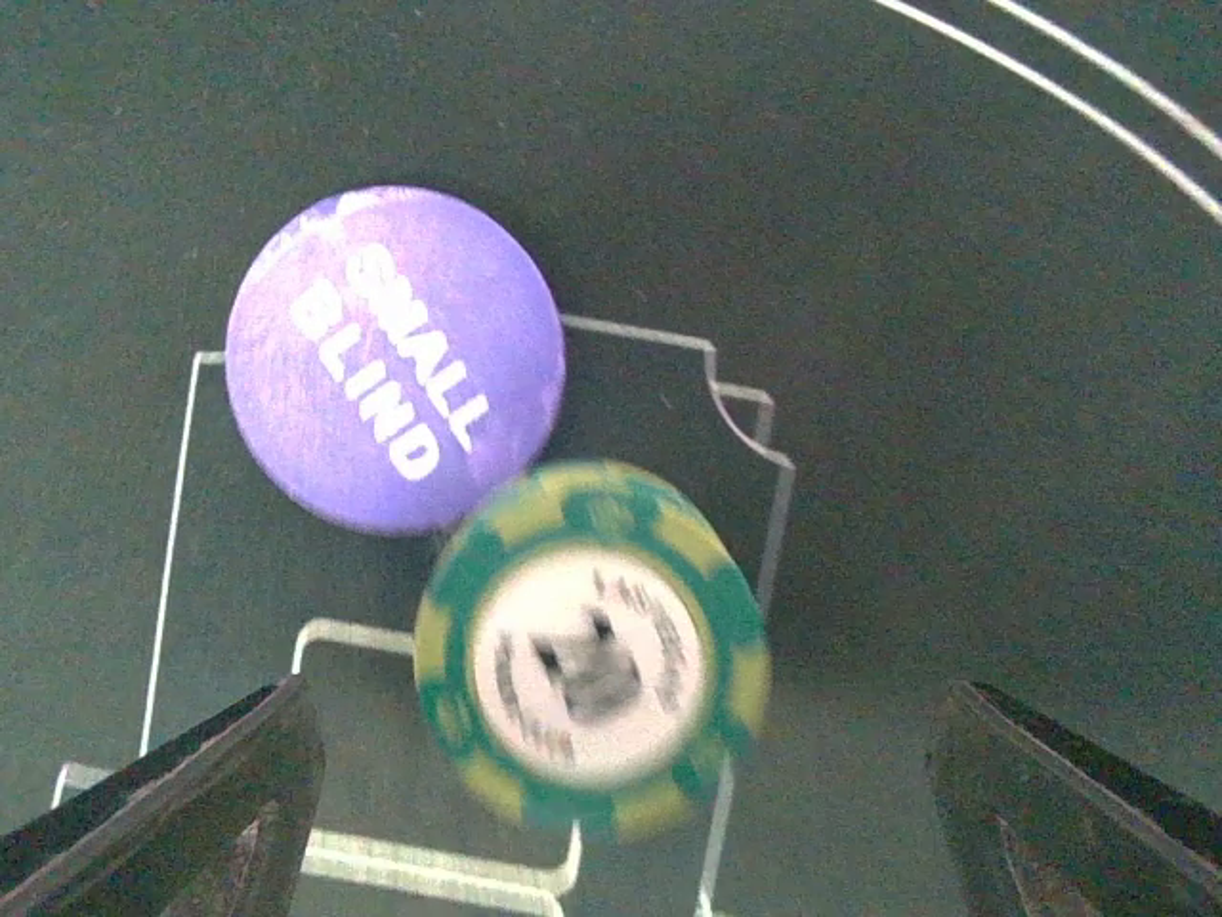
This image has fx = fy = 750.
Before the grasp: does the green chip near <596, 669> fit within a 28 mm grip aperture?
nope

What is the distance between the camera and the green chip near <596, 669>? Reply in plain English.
The range from the camera to the green chip near <596, 669> is 83 mm.

